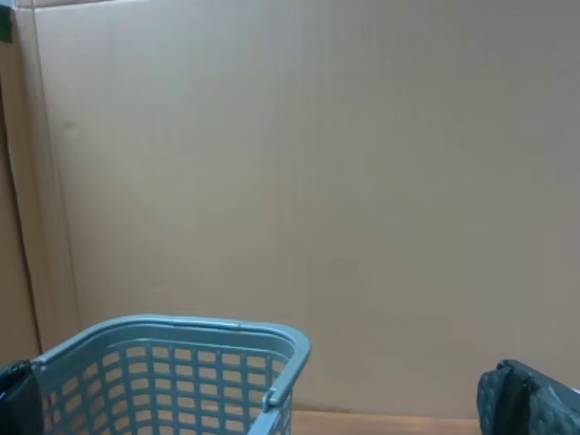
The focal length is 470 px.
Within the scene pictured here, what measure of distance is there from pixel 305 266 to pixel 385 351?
0.208 meters

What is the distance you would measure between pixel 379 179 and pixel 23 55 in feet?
2.269

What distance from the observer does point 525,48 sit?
0.717 m

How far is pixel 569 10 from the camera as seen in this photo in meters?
0.699

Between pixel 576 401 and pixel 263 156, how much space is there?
29.73 inches

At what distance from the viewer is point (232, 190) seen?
83.3 cm

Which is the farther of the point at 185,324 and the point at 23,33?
the point at 23,33

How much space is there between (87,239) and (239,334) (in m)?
0.468

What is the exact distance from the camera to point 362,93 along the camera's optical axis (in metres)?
0.767

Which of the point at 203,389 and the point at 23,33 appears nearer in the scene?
the point at 203,389

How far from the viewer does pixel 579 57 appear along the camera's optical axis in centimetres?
70.7

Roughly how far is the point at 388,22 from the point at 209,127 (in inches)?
13.40

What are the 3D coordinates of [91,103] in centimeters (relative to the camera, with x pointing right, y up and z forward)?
(-36.6, 21.1, 84.7)

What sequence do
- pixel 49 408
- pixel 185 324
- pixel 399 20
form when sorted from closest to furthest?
1. pixel 49 408
2. pixel 185 324
3. pixel 399 20

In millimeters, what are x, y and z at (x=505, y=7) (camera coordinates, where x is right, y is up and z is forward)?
(321, 313, 712)

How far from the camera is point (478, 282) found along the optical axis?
792mm

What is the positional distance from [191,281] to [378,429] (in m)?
0.425

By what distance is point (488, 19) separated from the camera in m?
0.719

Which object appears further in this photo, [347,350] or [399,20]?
[347,350]

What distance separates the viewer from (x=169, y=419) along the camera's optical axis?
659 millimetres

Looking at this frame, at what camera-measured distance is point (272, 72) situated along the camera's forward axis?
785 millimetres

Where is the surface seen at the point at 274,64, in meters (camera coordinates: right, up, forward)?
(-0.027, 0.255, 0.782)

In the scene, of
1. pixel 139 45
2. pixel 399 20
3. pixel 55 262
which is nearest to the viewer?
pixel 399 20
